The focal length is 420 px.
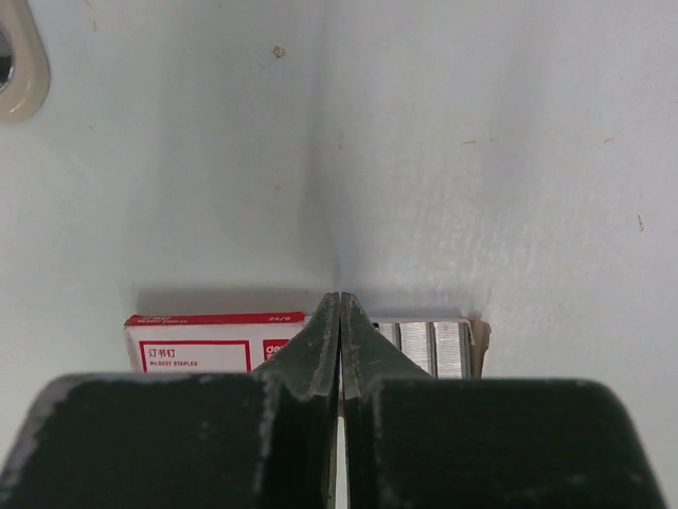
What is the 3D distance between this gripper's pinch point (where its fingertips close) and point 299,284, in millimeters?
18

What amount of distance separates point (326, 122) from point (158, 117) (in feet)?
0.199

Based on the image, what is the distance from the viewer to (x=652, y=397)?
158 millimetres

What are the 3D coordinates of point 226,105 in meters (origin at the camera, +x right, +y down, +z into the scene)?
(-0.042, -0.054, 0.146)

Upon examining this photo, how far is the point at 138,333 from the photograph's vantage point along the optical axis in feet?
0.494

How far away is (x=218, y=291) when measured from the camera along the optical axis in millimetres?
157

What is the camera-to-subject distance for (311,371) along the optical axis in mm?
80

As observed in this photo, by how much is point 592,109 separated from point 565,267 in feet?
0.183

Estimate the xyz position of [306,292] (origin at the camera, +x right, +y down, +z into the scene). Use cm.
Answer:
(-1.4, 1.3, 15.6)

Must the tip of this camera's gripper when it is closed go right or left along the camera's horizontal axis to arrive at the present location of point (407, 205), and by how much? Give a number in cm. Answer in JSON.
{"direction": "right", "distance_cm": 2.4}

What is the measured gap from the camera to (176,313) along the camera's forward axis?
15.9 centimetres

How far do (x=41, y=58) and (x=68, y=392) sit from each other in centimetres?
16.1

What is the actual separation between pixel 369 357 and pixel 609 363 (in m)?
0.120

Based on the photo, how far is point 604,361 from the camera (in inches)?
6.15

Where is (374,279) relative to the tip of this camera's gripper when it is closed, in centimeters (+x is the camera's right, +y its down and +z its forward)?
(1.3, -0.9, 0.5)

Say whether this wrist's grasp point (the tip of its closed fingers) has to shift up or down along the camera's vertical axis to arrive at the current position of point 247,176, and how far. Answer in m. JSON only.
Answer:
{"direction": "up", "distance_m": 0.046}

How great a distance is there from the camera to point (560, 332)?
15.5 cm

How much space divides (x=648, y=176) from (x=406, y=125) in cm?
8.8

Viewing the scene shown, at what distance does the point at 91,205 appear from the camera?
0.154 meters

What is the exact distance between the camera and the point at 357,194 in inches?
5.87

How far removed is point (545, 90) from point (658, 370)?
11.4cm

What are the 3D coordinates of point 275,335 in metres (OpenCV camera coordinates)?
(-0.024, 0.028, 0.148)
